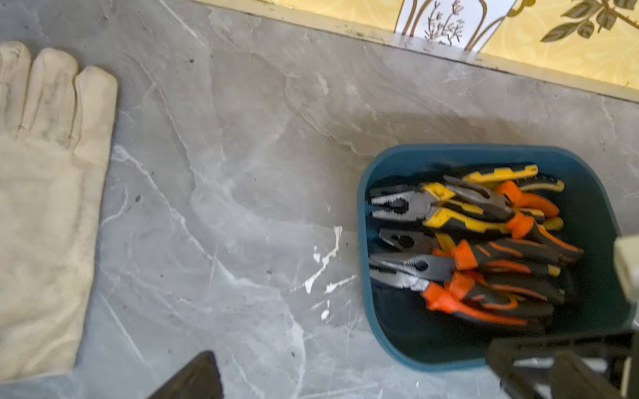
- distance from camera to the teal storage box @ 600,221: 266 millimeters
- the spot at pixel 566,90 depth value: 396 millimeters
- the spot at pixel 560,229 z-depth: 302 millimeters
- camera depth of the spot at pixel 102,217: 311 millimeters
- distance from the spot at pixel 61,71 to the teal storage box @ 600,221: 489 millimeters
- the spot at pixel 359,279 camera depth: 307 millimeters
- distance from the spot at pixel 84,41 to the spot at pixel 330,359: 355 millimeters
